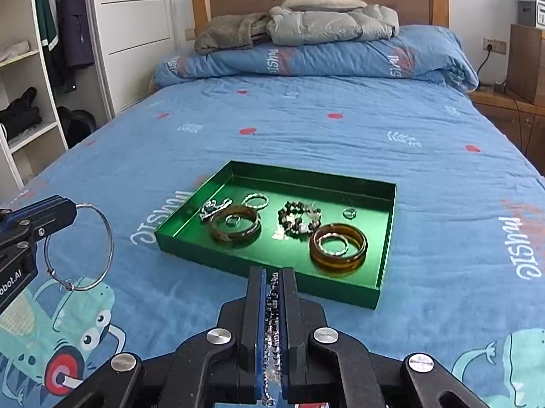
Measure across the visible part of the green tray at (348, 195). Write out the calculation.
Real size ≈ 31.0 cm
Opposite edges: (179, 207), (388, 247)
Size in pixels = √((388 − 179)² + (247 − 207)²) = 213 px
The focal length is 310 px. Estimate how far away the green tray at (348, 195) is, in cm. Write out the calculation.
Distance from the camera = focal length × real size ÷ size in pixels = 310 × 31.0 ÷ 213 = 45.1 cm
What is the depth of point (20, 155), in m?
1.35
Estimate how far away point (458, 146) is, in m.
0.65
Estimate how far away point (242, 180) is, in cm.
56.1
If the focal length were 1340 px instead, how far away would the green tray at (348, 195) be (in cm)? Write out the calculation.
Distance from the camera = focal length × real size ÷ size in pixels = 1340 × 31.0 ÷ 213 = 195.0 cm
